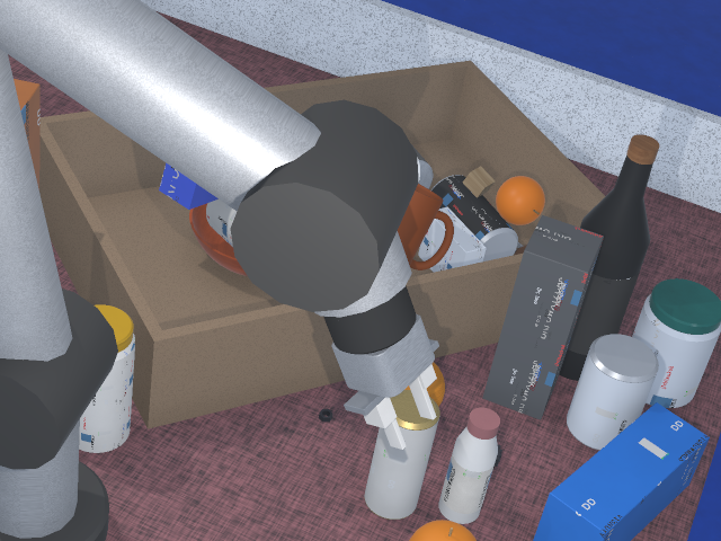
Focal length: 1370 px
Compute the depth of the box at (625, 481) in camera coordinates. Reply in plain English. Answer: I'd estimate 1.33 m.
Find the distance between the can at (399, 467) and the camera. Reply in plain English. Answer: That's 1.30 m.
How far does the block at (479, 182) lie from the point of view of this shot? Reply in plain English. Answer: Roughly 1.67 m from the viewpoint.
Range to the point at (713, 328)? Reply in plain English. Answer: 1.47 m, roughly.
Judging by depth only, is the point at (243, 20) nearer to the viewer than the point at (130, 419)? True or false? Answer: false
